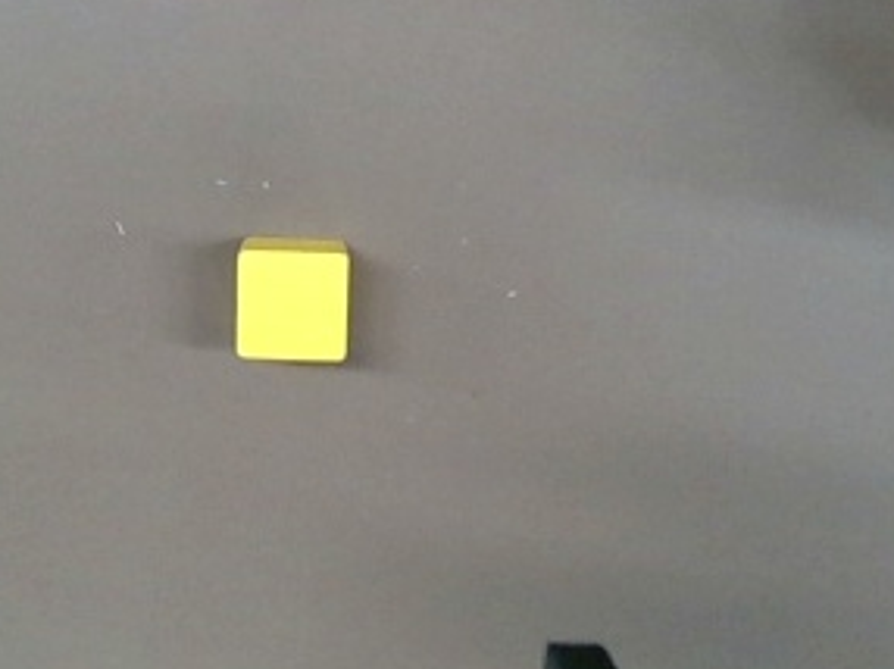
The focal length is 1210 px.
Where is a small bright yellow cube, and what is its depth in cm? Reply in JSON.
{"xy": [289, 276], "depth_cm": 53.9}
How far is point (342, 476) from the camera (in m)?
0.602
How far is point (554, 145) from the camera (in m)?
0.579
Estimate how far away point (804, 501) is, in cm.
59.8
